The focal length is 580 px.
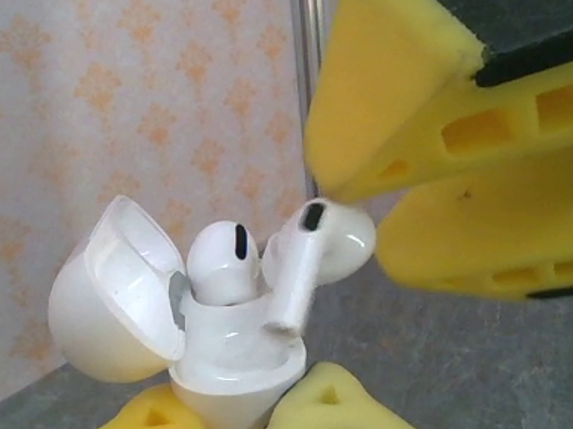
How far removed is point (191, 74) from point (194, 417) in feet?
2.22

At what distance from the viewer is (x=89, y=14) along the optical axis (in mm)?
597

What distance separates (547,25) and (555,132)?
1.9 cm

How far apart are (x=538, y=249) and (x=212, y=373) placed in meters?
0.08

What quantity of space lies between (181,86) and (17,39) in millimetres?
214

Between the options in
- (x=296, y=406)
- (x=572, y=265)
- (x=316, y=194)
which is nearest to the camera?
(x=296, y=406)

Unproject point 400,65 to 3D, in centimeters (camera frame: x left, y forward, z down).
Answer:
(-1.6, 8.6, -2.2)

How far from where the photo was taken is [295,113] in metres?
0.88

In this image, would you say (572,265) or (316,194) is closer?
(572,265)

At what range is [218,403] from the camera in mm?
82

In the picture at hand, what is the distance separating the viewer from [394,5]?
0.09 metres

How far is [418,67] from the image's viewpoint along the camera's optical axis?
3.24 inches

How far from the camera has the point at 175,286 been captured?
0.10 meters

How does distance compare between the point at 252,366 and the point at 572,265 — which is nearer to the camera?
the point at 252,366

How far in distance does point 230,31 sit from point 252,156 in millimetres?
176

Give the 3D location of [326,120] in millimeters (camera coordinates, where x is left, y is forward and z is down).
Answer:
(-7, 104, -17)

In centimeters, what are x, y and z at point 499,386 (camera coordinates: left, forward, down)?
(-19.6, 56.3, 15.9)

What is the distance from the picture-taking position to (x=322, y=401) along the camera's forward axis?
3.26 inches

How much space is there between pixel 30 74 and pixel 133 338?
0.56 meters

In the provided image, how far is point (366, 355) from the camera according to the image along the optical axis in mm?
618

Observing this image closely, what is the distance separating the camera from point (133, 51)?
646mm

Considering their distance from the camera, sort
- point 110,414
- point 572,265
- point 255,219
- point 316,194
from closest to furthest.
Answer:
1. point 572,265
2. point 110,414
3. point 255,219
4. point 316,194
